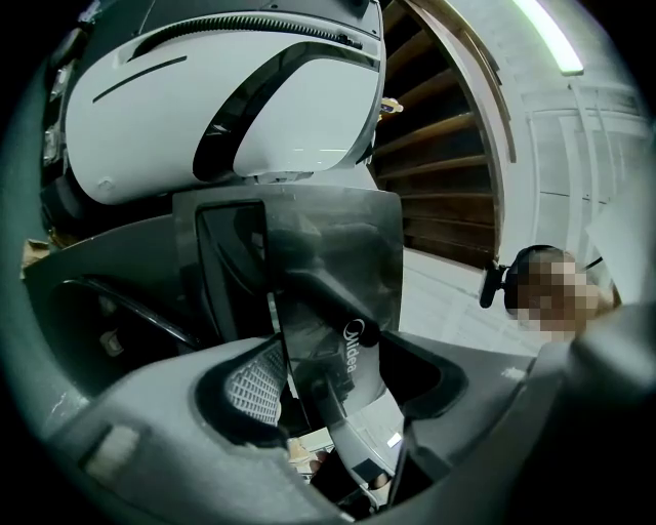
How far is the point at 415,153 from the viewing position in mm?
1096

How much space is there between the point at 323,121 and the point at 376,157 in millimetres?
1579

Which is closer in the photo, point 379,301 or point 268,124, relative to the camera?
point 379,301

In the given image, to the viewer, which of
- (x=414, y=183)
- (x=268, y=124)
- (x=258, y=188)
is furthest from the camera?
(x=414, y=183)

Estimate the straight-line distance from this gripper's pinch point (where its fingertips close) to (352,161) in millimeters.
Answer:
542

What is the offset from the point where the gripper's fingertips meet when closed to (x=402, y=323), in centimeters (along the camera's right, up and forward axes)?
(128.7, -110.3, 240.8)

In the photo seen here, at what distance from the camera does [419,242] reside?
1950 mm

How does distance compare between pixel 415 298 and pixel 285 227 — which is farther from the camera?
pixel 415 298

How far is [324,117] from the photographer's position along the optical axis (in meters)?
0.285

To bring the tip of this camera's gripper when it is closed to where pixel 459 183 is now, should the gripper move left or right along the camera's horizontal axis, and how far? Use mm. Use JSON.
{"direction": "right", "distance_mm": 1010}

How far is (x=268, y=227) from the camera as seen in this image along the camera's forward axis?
70 millimetres

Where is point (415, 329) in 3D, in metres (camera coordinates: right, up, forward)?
(1.405, -1.161, 2.232)

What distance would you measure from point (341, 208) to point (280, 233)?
3.7 centimetres

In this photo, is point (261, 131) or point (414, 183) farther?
point (414, 183)

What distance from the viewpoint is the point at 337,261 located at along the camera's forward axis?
88 millimetres

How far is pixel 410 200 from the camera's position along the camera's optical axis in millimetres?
1630

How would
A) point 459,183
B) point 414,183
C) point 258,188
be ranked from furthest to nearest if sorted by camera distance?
point 414,183 → point 459,183 → point 258,188

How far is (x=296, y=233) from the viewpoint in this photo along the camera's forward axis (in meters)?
0.076

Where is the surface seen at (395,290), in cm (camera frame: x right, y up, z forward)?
(4.6, -2.2, 10.4)

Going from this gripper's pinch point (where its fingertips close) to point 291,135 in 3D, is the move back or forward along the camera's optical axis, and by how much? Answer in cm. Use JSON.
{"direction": "forward", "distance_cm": 19.0}

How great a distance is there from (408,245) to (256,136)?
7.494 ft

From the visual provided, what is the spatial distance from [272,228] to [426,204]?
1807 millimetres

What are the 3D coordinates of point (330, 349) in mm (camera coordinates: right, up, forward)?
(0, -58, 91)

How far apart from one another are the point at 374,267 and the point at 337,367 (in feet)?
0.245

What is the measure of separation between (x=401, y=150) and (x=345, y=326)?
1.706 metres

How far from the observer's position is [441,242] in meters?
1.631

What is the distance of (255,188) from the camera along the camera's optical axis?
0.220 ft
